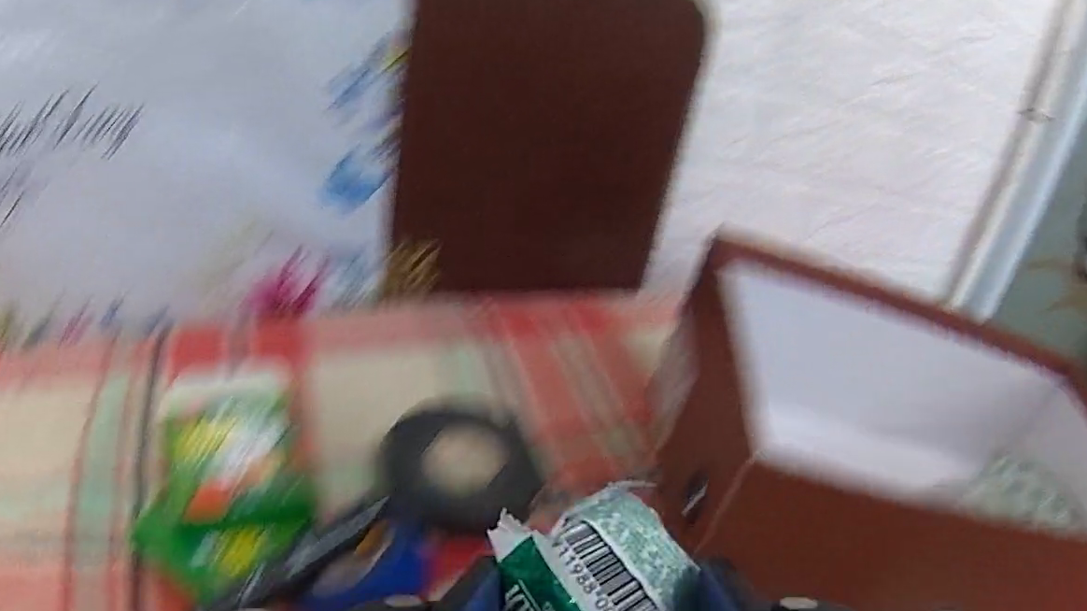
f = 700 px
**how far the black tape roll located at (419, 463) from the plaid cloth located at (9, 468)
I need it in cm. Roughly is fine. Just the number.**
20

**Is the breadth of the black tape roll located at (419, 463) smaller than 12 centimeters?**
yes

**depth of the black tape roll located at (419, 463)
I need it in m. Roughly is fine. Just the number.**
0.30

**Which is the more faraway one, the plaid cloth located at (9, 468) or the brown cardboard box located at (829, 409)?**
brown cardboard box

